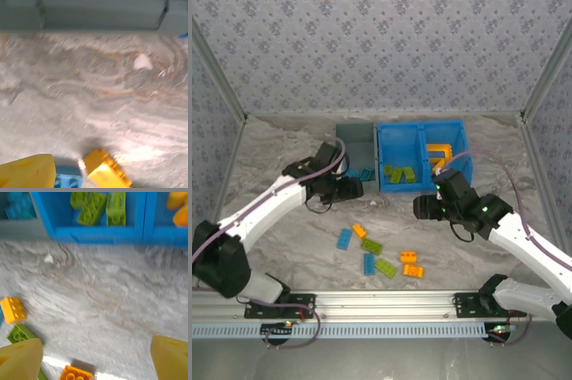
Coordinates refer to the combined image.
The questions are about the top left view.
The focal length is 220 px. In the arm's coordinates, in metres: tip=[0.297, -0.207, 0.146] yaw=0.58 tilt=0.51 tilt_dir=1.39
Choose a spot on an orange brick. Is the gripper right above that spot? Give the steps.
Orange brick: at (105, 175)
Where the gripper would land: (80, 109)
Offset right in the picture ≈ 0.017 m
Offset up in the picture ≈ -0.059 m
Picture right, in the arm's axes = (cos(yaw), sin(yaw)) = (cos(0.58), sin(0.58)) = (0.836, 0.548)
Picture up, in the arm's axes = (-sin(yaw), cos(yaw)) = (-0.548, 0.836)
Move = offset right · picture right + offset up · picture up = 0.017 · (0.836, 0.548) + (-0.059) · (-0.548, 0.836) = (0.047, -0.040) m
Target = tip + move = (0.297, -0.207) + (0.047, -0.040) = (0.344, -0.247) m
Distance to move = √(0.047² + (-0.040)²) = 0.062 m
Lined up (within 0.02 m)? 0.062 ≥ 0.02, so no
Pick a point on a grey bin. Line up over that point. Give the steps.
Grey bin: at (95, 8)
Where the gripper would land: (80, 109)
Offset right in the picture ≈ 0.002 m
Offset up in the picture ≈ 0.083 m
Picture right, in the arm's axes = (cos(yaw), sin(yaw)) = (cos(0.58), sin(0.58)) = (0.836, 0.548)
Picture up, in the arm's axes = (-sin(yaw), cos(yaw)) = (-0.548, 0.836)
Move = offset right · picture right + offset up · picture up = 0.002 · (0.836, 0.548) + 0.083 · (-0.548, 0.836) = (-0.044, 0.070) m
Target = tip + move = (0.297, -0.207) + (-0.044, 0.070) = (0.253, -0.137) m
Distance to move = √((-0.044)² + 0.070²) = 0.083 m
Lined up to begin with (within 0.02 m)? 0.083 ≥ 0.02, so no
